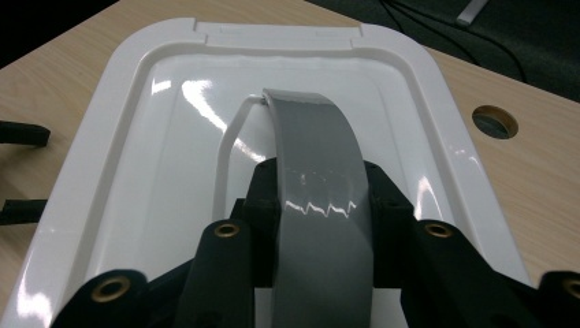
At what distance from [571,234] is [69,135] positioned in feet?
1.667

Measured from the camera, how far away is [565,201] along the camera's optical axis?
28.5 centimetres

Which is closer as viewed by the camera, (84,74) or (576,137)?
(576,137)

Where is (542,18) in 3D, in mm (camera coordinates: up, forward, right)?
(729, 1482, 1267)

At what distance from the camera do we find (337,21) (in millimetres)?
433

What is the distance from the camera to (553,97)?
0.356 metres

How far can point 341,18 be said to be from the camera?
43.8 centimetres

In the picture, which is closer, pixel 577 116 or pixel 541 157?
pixel 541 157

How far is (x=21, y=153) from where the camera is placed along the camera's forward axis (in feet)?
1.021

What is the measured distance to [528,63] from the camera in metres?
1.314

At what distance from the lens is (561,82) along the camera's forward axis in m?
1.251

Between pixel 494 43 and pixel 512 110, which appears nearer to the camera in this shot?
pixel 512 110

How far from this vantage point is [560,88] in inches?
48.64

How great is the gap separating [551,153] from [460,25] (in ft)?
4.644

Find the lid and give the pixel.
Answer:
(164, 157)

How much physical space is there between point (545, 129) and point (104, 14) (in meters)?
0.604

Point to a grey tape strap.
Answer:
(315, 160)

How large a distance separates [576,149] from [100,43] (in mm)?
595

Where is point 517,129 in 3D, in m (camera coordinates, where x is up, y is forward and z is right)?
(0.039, 0.331, 0.256)
